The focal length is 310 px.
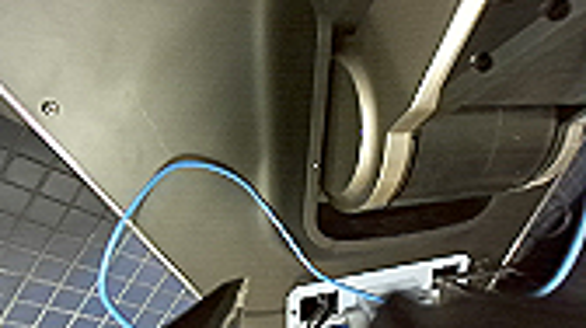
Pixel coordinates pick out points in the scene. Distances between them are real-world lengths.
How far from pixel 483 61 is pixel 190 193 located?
0.698 ft

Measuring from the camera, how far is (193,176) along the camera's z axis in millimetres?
248

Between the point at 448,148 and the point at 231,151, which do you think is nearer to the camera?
the point at 448,148

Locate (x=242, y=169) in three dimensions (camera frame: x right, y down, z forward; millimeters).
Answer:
(-39, -3, 261)

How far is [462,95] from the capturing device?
0.158 meters

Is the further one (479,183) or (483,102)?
(479,183)

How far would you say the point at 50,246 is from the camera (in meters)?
0.548

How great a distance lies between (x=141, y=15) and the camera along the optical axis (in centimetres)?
21.3

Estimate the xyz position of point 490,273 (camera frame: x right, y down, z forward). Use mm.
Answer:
(242, 122, 371)

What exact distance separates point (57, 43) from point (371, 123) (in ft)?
0.686

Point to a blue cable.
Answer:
(190, 165)

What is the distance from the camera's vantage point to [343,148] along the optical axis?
0.720ft

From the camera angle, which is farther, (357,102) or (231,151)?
(231,151)

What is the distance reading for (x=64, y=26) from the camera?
0.201 meters

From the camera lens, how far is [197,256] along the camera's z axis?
265 millimetres

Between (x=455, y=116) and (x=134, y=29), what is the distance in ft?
0.725

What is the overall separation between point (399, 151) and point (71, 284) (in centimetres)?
65.6

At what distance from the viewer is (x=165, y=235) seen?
9.93 inches
